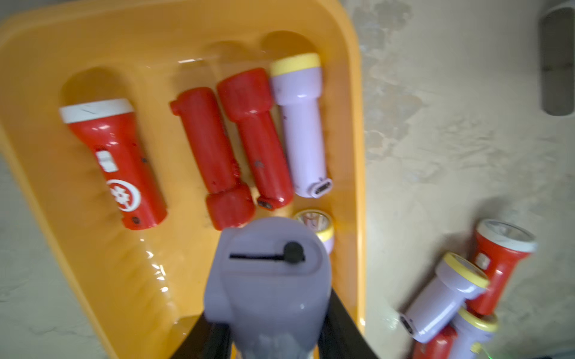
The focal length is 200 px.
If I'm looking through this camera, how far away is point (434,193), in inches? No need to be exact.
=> It's about 10 in away.
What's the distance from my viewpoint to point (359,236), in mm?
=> 173 mm.
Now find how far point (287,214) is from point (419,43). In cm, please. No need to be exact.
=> 21 cm
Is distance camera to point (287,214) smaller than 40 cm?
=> yes
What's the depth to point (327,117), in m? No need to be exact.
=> The camera is 0.18 m from point (327,117).
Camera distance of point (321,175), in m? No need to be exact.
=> I'd say 0.19 m.
